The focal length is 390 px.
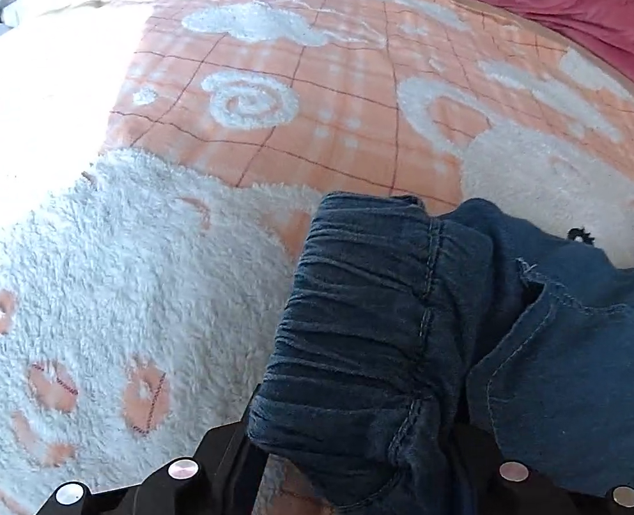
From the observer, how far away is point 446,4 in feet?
1.533

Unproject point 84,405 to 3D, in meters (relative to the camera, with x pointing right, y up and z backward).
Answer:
(-0.091, -0.054, -0.125)

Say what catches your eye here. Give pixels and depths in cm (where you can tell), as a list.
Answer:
- pants (569, 354)
- fleecy bed (90, 303): 14.7 cm
- bunched elastic waistband (358, 329): 9.6 cm

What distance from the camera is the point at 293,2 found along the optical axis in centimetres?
37.6

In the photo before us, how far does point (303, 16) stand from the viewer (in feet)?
1.137

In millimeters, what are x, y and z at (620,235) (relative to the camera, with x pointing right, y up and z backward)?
(223, 23, -228)

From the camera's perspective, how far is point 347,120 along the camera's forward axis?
24.5cm

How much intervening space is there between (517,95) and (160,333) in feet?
1.173

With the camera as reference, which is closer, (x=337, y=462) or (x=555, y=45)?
(x=337, y=462)

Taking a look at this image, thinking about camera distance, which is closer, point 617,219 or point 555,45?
point 617,219

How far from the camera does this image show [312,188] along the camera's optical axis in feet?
0.661

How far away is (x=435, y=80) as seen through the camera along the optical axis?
0.298m

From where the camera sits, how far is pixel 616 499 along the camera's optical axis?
0.052m

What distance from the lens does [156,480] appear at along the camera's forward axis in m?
0.067

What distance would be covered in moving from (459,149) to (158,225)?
0.627ft

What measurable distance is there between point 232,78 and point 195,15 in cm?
15.1

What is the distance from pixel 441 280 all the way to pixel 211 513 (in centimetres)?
8.0

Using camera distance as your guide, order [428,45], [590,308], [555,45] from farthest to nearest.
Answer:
1. [555,45]
2. [428,45]
3. [590,308]
